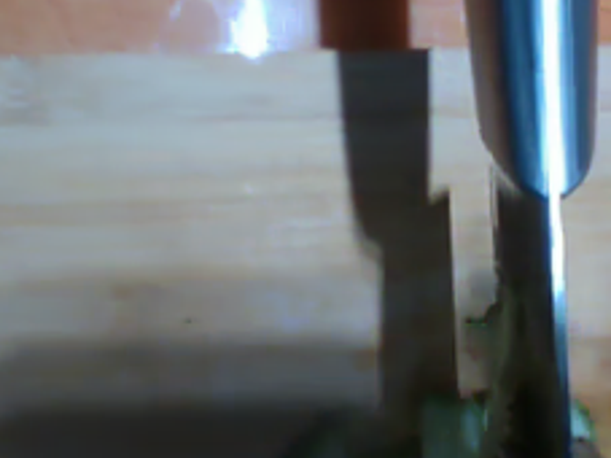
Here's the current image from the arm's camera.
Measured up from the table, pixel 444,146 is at seventeen millimetres.
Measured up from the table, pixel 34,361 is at sixteen millimetres.
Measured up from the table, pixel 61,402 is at sixteen millimetres.
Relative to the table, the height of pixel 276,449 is seventeen millimetres.
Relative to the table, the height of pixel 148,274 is seventeen millimetres.
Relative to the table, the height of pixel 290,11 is zero millimetres.
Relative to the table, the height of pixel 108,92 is seventeen millimetres.
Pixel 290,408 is seventeen millimetres above the table.
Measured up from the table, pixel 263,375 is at seventeen millimetres.
